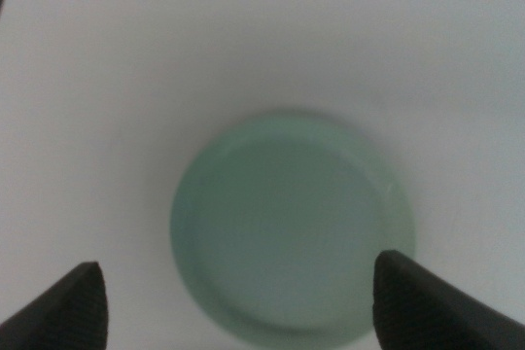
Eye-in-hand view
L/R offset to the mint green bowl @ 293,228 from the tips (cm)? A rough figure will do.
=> Right by 5 centimetres
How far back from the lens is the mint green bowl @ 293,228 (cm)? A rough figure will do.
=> About 35 centimetres
